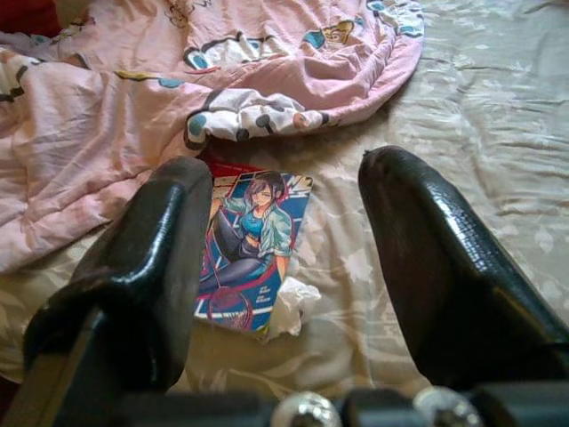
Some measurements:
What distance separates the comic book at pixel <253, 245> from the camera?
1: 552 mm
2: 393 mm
2
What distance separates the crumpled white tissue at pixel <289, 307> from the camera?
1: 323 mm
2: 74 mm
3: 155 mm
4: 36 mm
1
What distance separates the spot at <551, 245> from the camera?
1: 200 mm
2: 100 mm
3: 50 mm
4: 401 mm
4
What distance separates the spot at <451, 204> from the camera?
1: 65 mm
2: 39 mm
1
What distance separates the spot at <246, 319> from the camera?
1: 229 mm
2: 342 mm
2
